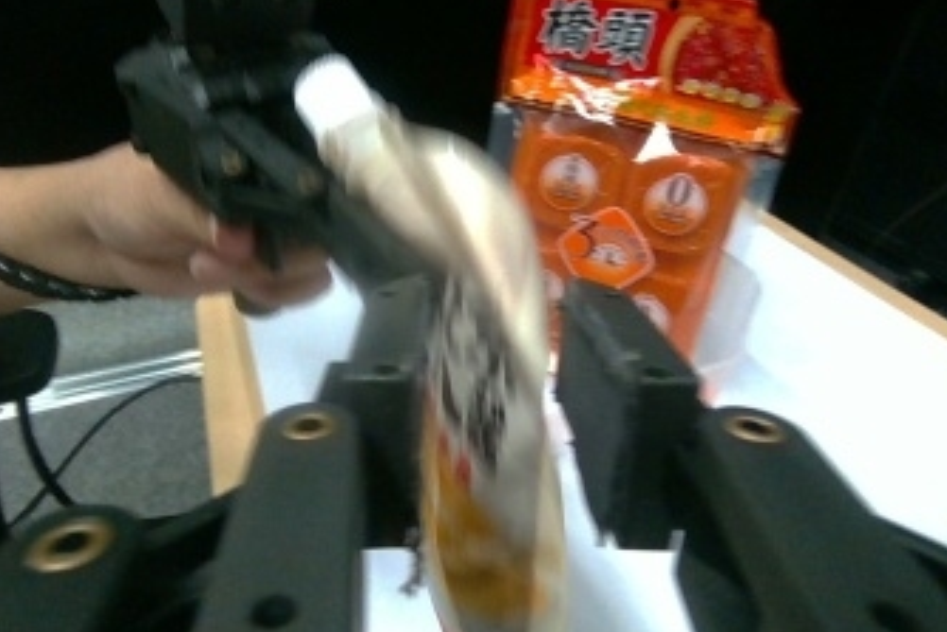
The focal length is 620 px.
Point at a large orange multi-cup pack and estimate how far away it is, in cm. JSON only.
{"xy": [645, 120], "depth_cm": 38.4}
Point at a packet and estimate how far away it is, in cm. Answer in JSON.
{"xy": [423, 177], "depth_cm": 14.0}
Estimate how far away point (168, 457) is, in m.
1.207
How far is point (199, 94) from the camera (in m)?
0.184
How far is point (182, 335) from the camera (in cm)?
151.1
